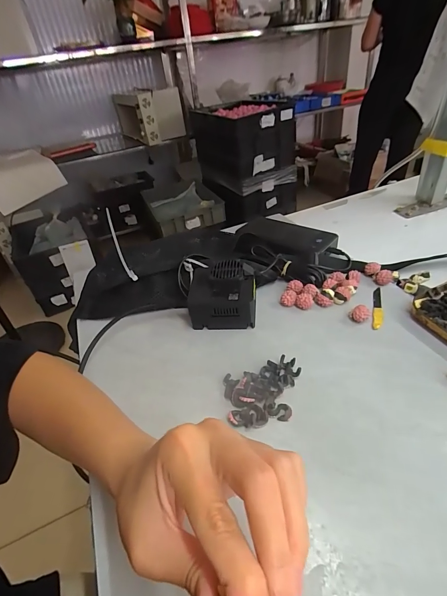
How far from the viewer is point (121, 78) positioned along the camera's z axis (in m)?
2.348

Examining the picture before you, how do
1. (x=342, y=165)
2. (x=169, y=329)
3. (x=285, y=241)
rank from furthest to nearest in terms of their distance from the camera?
(x=342, y=165) > (x=285, y=241) > (x=169, y=329)

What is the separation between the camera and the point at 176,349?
1.194ft

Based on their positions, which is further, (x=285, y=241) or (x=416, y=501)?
(x=285, y=241)

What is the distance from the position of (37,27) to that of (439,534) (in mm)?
2878

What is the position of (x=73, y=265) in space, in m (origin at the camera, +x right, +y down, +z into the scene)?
(-0.790, -0.172, 1.664)

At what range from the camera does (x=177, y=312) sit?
0.421 m

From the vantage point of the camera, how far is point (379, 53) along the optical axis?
2070mm

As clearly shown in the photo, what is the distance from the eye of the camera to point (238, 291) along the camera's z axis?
368 mm

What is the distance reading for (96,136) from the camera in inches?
98.94

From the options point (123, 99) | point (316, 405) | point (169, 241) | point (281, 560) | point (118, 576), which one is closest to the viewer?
point (281, 560)

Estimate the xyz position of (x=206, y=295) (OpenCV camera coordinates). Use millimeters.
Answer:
(-20, -3, 371)

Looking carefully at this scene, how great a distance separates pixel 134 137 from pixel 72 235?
812mm

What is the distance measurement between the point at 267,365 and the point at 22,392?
0.748ft

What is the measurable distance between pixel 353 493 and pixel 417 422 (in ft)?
0.288

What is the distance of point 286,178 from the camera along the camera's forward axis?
1892mm

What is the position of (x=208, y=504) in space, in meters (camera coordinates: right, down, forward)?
(-0.006, 0.086, 0.131)

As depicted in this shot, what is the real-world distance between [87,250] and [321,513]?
168.6 centimetres

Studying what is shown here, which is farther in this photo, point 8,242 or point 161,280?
point 8,242

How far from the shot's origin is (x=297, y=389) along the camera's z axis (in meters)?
0.308

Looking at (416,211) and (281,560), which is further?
(416,211)

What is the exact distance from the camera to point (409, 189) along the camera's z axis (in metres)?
0.681

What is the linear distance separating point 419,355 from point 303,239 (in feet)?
0.778
